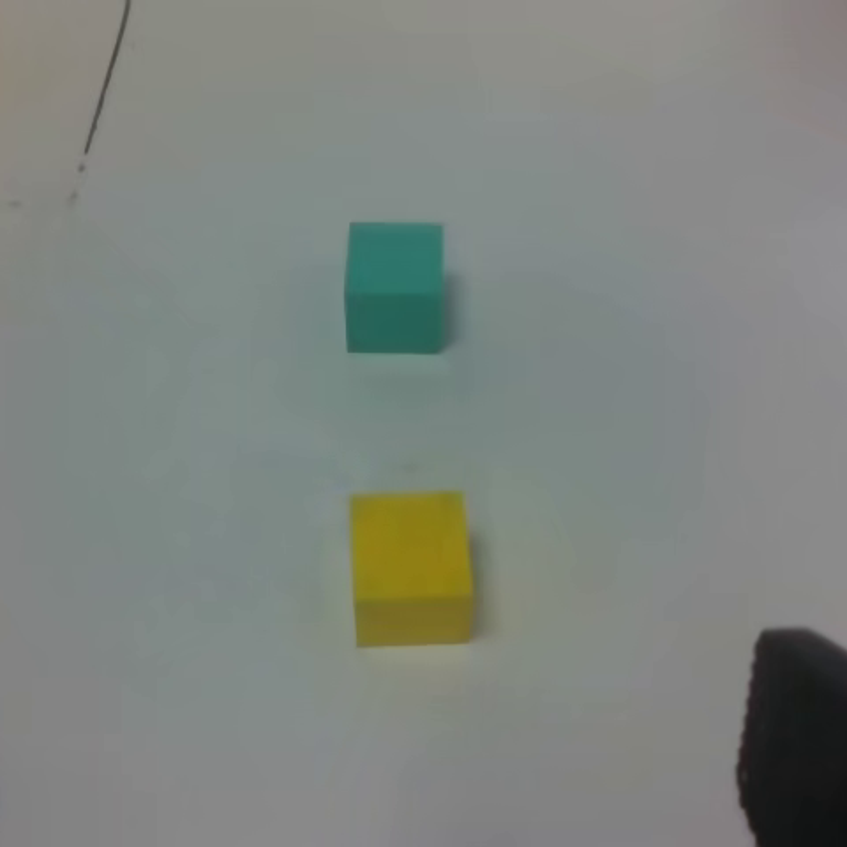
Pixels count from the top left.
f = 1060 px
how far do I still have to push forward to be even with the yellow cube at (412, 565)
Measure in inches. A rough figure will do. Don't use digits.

eight inches

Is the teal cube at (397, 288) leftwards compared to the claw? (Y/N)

N

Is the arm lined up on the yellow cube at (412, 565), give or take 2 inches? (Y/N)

N

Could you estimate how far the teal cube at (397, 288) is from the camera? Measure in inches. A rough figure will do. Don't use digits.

seventeen inches

